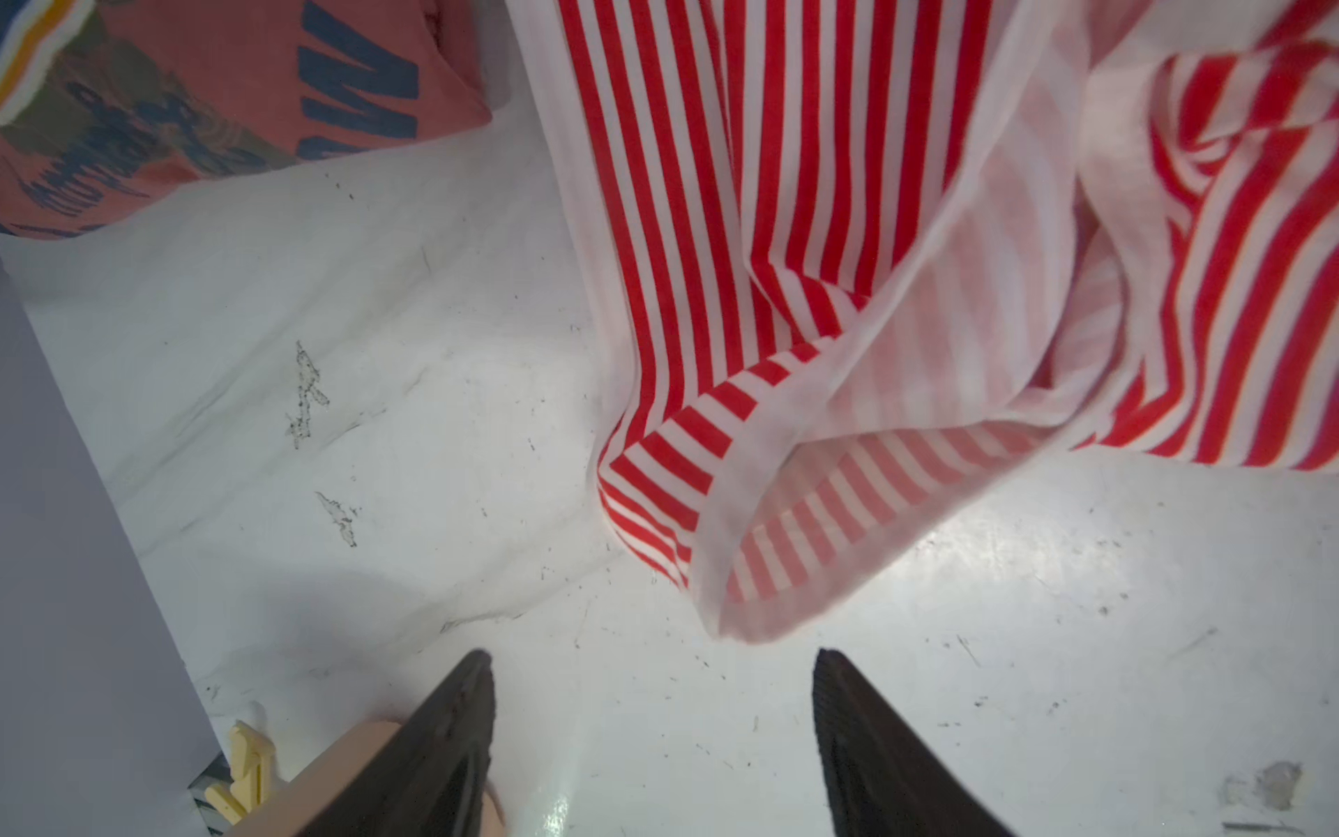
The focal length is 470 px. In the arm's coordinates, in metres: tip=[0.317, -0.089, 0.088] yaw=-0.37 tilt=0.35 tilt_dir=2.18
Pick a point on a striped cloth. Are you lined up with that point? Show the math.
Striped cloth: at (816, 172)
Going straight down, the gripper lands at: (715, 512)
Error right in the picture ~ 0.024 m
Error up in the picture ~ 0.097 m
Picture right, in the arm's axes = (cos(yaw), sin(yaw)) = (cos(-0.37), sin(-0.37)) = (0.932, -0.362)
Picture up, in the arm's axes = (-sin(yaw), cos(yaw)) = (0.362, 0.932)
Move = error right * picture right + error up * picture up = 0.024 * (0.932, -0.362) + 0.097 * (0.362, 0.932) = (0.057, 0.082) m
Goal = tip + move = (0.317, -0.089) + (0.057, 0.082) = (0.374, -0.007) m
Length of the move = sqrt(0.057**2 + 0.082**2) = 0.100 m
Lined up (within 0.02 m)? 0.100 >= 0.02, so no
